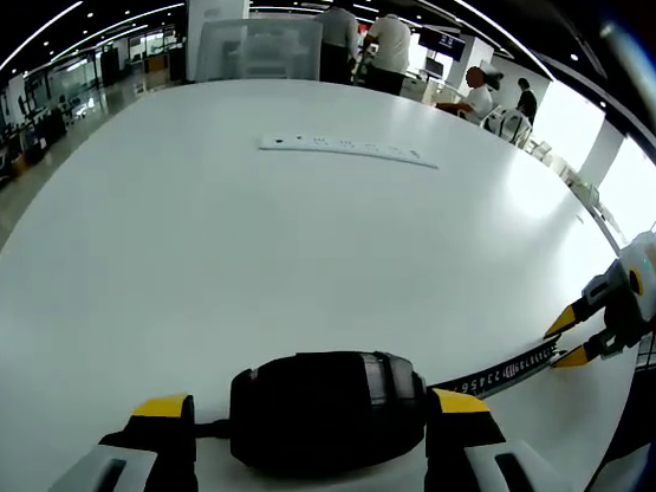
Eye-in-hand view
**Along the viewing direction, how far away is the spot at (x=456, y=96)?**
306.8 cm

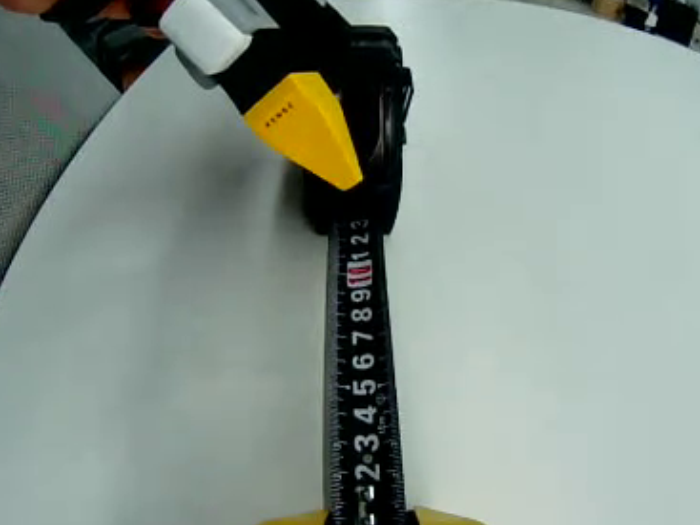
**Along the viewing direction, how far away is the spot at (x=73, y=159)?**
29.2 cm

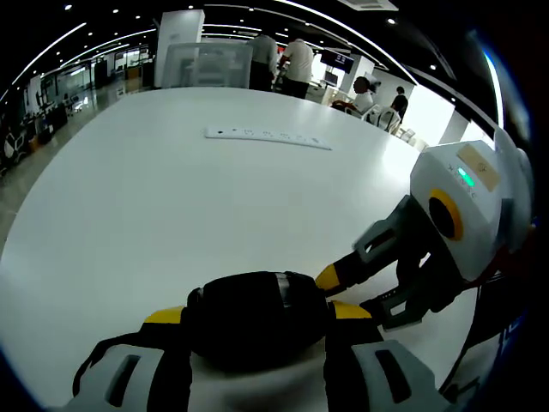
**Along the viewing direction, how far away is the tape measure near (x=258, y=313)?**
6.9 cm

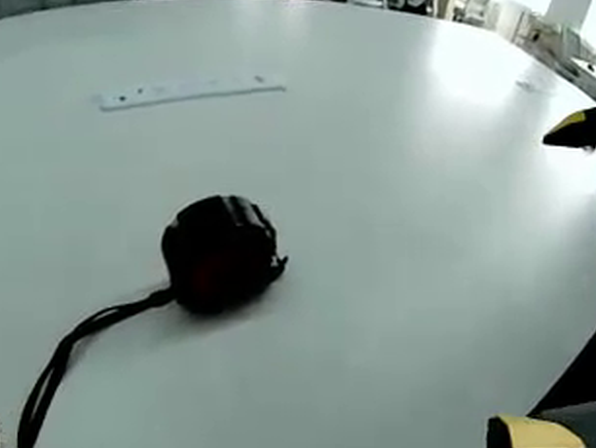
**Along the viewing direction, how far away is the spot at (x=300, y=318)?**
33.4 cm

